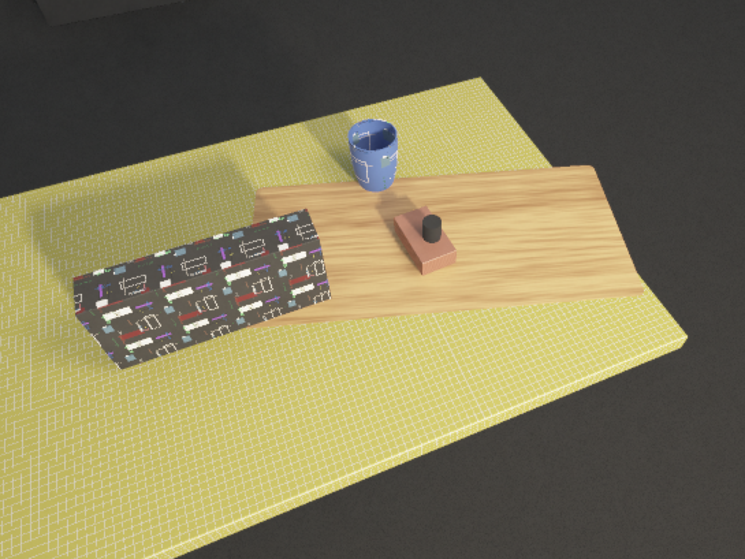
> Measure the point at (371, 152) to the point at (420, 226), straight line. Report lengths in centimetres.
approx. 11.5 centimeters
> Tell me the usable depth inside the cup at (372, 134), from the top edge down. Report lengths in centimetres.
approx. 7.8 centimeters
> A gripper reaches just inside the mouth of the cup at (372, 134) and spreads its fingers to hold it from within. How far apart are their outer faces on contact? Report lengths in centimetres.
approx. 6.2 centimeters
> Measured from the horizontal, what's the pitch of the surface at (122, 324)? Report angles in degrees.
approx. 90°
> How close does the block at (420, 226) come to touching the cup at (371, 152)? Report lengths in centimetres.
approx. 6.7 centimeters
